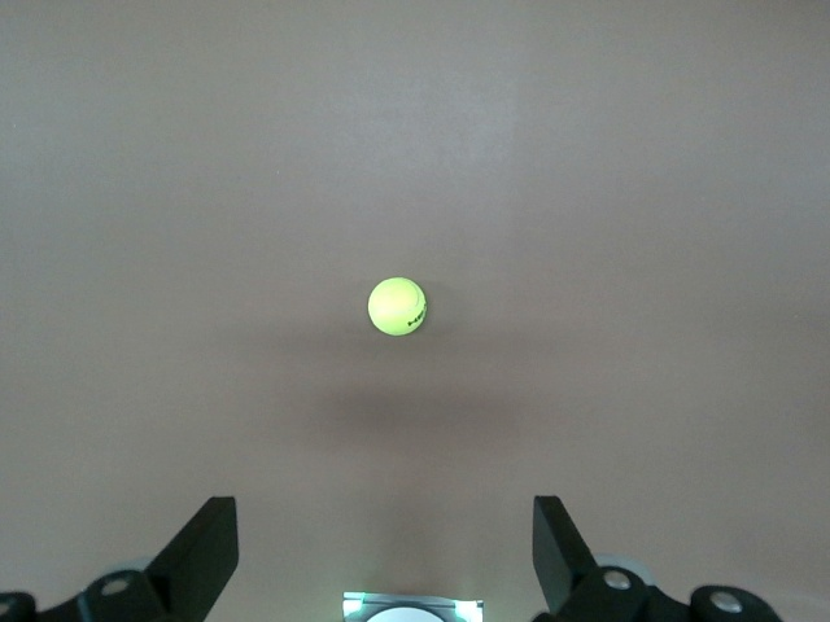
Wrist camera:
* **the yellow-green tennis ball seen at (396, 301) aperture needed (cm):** 6
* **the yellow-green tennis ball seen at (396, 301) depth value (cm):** 55
